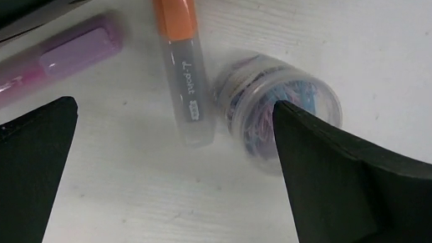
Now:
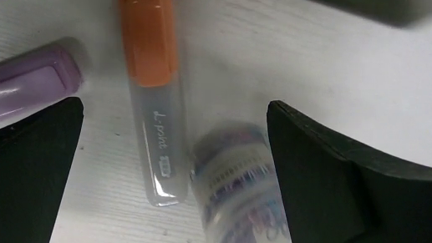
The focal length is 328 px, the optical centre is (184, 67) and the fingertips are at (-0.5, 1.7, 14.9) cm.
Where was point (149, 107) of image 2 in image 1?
[178, 57]
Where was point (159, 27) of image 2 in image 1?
out of view
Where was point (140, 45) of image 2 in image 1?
[168, 7]
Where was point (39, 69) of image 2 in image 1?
[93, 31]
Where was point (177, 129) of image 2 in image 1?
[201, 78]
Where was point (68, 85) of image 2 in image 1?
[115, 42]
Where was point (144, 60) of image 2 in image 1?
[172, 18]
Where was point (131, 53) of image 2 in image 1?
[162, 13]
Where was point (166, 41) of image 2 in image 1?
[188, 2]
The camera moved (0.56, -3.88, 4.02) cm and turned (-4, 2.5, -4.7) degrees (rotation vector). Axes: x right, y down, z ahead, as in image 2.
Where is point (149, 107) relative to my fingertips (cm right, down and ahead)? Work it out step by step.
Same point in image 1: (178, 57)
Lens distortion: small
With the camera's turn undone = (178, 57) rotated by (4, -2.5, 4.7) degrees = (165, 33)
Parallax in y = 33 - 107 = -74 px
Pixels from centre = 33 - 67 = -34 px
Depth = (focal length * move down - pixels from centre * move ahead) / parallax = (328 * (-3.88) - (-34) * 4.02) / (-74) = (-1272.64 - (-136.68)) / (-74) = -1135.96 / (-74) = 15.4 cm
Right of the camera = (x - centre x) * depth / focal length = (149 - 184) * 15.4 / 328 = -1.6 cm
Down from the camera = (y - centre y) * depth / focal length = (107 - 67) * 15.4 / 328 = 1.9 cm
From the fingertips = (right, down, depth) - fingertips = (-1.6, 1.9, 15.4) - (-0.5, 1.7, 14.9) = (-1.1, 0.2, 0.5) cm
Between the fingers? yes
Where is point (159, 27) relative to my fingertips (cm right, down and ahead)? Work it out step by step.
Same point in image 1: out of view, so can't triangulate
Depth: about 14.2 cm
Right of the camera = (x - centre x) * depth / focal length = (159 - 184) * 14.2 / 328 = -1.1 cm
Down from the camera = (y - centre y) * depth / focal length = (27 - 67) * 14.2 / 328 = -1.7 cm
From the fingertips = (right, down, depth) - fingertips = (-1.1, -1.7, 14.2) - (-0.5, 1.7, 14.9) = (-0.6, -3.4, -0.7) cm
Between the fingers? no
